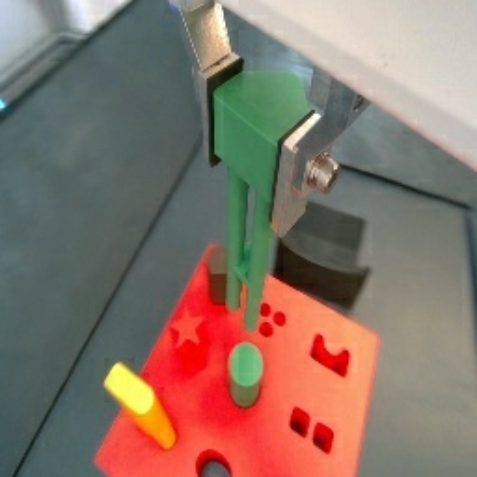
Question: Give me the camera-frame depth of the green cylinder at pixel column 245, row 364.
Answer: Around 27.6cm.

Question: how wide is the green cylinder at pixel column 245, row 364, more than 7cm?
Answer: No.

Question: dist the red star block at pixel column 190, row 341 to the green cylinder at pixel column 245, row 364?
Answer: Around 5.6cm.

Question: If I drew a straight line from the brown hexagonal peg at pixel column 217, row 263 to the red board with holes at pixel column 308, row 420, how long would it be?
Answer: Around 15.7cm.

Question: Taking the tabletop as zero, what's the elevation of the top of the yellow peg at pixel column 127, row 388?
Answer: Around 15.0cm.

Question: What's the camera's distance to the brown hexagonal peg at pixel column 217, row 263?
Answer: Around 33.1cm.

